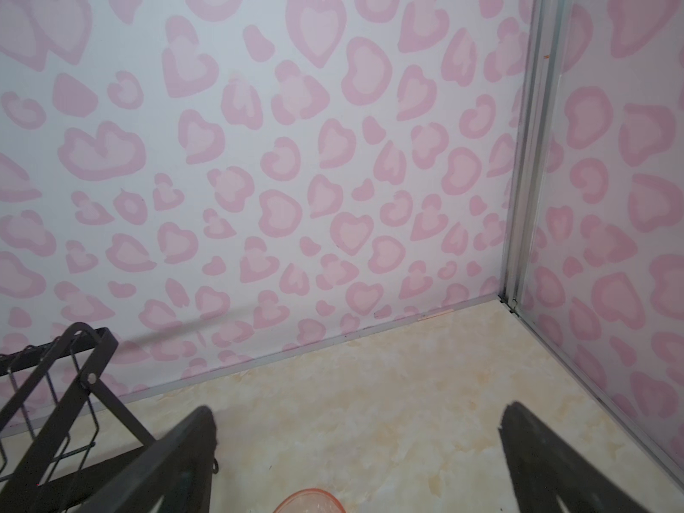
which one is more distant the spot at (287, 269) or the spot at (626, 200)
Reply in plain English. It's the spot at (287, 269).
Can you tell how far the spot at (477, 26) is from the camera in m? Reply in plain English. Looks like 0.375 m.
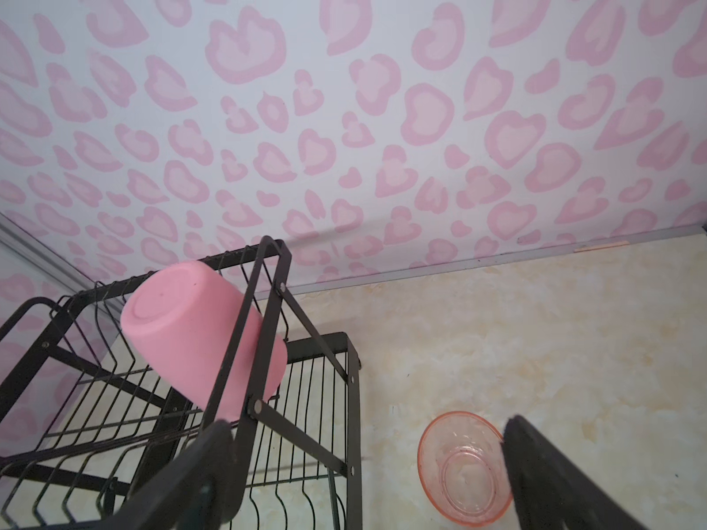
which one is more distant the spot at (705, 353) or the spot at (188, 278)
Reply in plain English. It's the spot at (705, 353).
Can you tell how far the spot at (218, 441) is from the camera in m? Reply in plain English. Looks like 0.087 m.
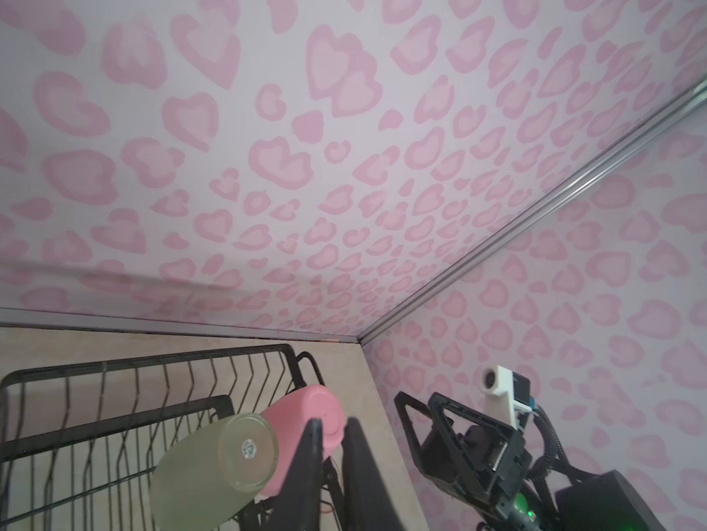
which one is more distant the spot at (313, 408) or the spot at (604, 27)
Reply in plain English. It's the spot at (604, 27).
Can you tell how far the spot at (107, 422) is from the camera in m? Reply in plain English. Looks like 0.344 m.
